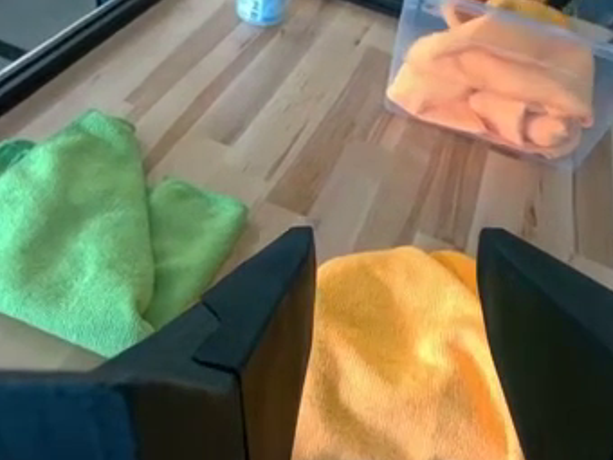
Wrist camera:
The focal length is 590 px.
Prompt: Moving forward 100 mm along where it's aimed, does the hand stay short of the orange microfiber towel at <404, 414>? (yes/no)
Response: Yes.

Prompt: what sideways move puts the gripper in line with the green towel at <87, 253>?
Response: Left: 182 mm.

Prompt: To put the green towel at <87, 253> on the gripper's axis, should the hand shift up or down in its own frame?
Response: Down.

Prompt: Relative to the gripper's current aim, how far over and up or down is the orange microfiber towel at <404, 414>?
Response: Right: 20 mm, down: 190 mm.

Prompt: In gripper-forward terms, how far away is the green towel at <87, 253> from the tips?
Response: 237 mm.

